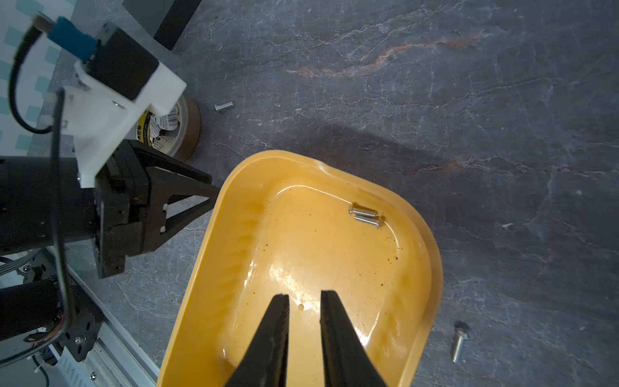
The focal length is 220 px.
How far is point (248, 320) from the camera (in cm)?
22.6
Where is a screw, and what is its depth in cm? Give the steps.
Position in the image: (461, 337)
Edge pixels: (456, 362), (463, 327)
Size in pixels = sqrt((463 - 456)**2 + (362 - 327)**2) = 36 px
Physical size ~ 2.6 cm
Distance = focal length * physical size / size in pixels = 220 * 2.6 / 36 = 15.9 cm
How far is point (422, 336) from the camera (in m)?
0.124
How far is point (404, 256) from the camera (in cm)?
18.4
